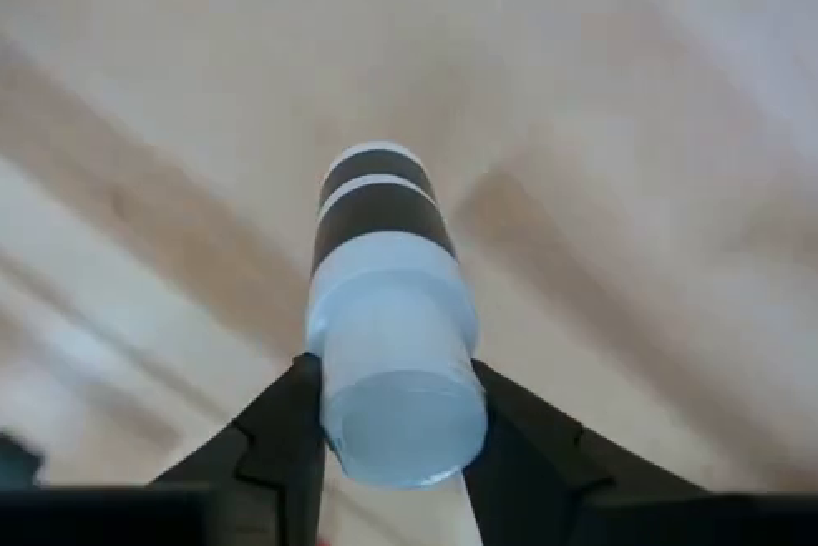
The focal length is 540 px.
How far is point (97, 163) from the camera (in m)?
0.19
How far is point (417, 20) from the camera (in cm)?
16.3
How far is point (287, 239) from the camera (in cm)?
19.8
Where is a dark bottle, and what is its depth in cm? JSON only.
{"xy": [389, 311], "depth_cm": 8.8}
